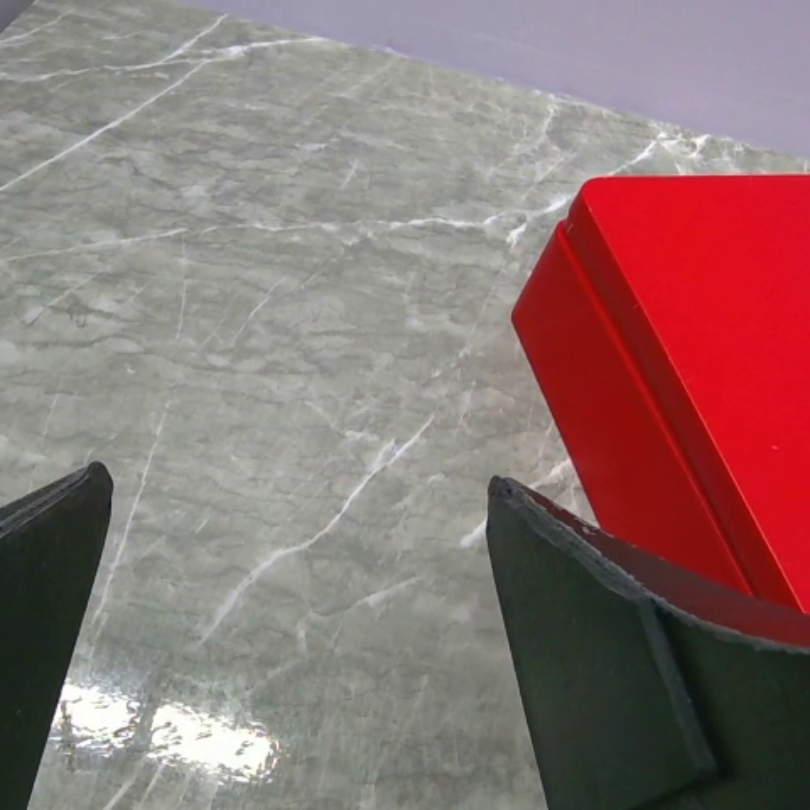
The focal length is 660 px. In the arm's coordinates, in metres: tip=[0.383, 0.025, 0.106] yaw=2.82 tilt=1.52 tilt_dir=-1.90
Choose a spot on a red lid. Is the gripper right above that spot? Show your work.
Red lid: pixel (726, 279)
Going straight down, the gripper lands at: (267, 622)
Gap right in the picture ≈ 0.155 m
Gap up in the picture ≈ 0.107 m
Picture right, in the arm's axes = (cos(yaw), sin(yaw)) = (cos(2.82), sin(2.82)) = (-0.949, 0.316)
Picture up, in the arm's axes = (-sin(yaw), cos(yaw)) = (-0.316, -0.949)
Move = gap right × picture right + gap up × picture up = 0.155 × (-0.949, 0.316) + 0.107 × (-0.316, -0.949) = (-0.181, -0.053) m
Target = tip + move = (0.383, 0.025) + (-0.181, -0.053) = (0.202, -0.028) m
Length of the move = √((-0.181)² + (-0.053)²) = 0.189 m
Lined up (within 0.02 m)? 0.189 ≥ 0.02, so no
